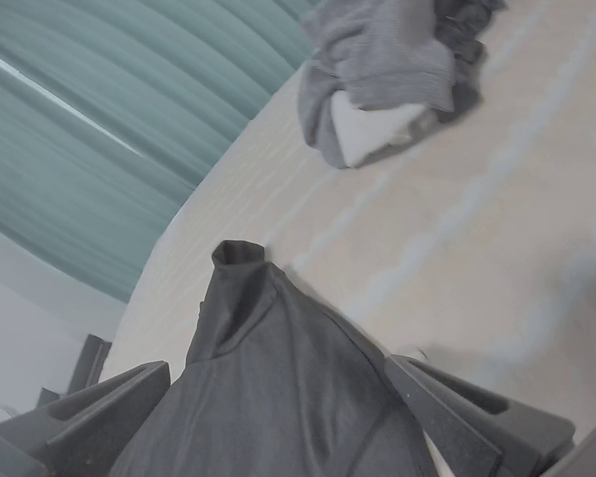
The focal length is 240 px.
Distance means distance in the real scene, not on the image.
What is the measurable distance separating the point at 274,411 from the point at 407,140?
239mm

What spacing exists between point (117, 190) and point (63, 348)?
5.036 ft

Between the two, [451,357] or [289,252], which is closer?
[451,357]

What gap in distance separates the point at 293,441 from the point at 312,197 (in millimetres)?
230

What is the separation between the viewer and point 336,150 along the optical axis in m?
0.243

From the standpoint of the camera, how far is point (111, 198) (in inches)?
55.38

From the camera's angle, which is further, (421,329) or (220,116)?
(220,116)

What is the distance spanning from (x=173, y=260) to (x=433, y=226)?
2.255 feet

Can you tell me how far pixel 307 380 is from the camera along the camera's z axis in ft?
0.444

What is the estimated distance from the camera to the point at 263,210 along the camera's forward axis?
349 millimetres

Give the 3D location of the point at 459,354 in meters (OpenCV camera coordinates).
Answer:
(0.081, 0.056, 0.099)

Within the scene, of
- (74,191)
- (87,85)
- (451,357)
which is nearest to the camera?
(451,357)

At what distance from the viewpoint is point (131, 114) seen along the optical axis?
3.646 ft

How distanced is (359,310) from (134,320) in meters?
0.850

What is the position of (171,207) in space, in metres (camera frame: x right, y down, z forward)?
(-0.901, -0.230, 1.545)

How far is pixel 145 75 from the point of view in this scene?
3.282ft

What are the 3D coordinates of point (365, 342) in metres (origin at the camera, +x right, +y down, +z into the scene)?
(0.040, 0.060, 0.129)

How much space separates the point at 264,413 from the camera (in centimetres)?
14.9

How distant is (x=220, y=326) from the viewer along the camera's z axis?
21.7 centimetres

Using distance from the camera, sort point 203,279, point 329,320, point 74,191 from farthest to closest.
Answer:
point 74,191, point 203,279, point 329,320

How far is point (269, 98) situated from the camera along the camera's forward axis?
1228 mm

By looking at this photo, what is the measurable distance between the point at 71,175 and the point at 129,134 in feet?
1.967

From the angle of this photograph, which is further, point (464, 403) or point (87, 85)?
point (87, 85)
